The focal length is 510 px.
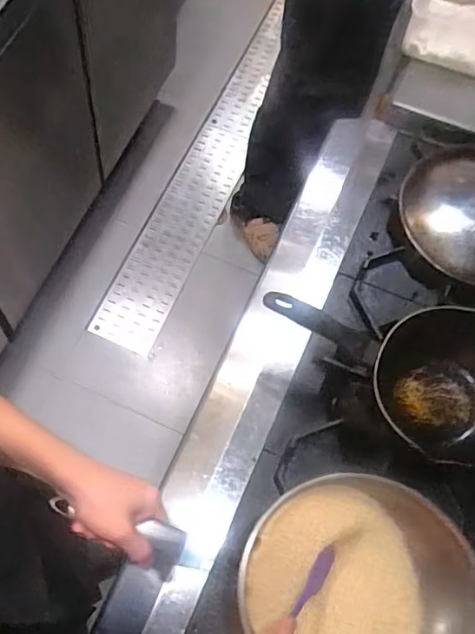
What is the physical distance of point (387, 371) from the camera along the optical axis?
2.515 feet

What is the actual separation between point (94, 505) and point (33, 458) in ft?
0.242

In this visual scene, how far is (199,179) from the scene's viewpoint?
1.903m

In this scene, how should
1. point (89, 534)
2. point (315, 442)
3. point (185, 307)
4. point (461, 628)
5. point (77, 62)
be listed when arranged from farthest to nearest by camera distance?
point (185, 307) → point (77, 62) → point (315, 442) → point (461, 628) → point (89, 534)

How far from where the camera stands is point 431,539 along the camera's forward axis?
0.572 metres

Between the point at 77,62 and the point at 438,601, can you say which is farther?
the point at 77,62

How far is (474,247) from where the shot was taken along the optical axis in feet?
2.729

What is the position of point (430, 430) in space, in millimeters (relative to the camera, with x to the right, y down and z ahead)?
(245, 156, 685)

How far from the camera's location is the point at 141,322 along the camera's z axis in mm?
1613

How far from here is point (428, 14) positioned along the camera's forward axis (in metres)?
0.999

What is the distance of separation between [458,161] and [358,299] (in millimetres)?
317

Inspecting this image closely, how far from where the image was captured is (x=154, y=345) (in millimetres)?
1584

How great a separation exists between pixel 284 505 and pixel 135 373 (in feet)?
3.399

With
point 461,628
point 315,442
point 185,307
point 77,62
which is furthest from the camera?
point 185,307

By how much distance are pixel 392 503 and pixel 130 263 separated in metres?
1.286

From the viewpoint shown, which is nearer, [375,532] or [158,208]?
[375,532]

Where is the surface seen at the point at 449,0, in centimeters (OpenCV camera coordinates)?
(34.6, -51.7, 105.1)

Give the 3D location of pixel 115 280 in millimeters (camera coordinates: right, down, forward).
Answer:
(-402, -100, 1654)

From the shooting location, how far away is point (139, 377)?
4.962 feet

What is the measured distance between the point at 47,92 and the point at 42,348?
69.4 centimetres

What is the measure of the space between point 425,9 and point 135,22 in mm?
859

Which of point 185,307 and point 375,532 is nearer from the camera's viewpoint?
point 375,532

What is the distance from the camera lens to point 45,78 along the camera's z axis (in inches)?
55.93
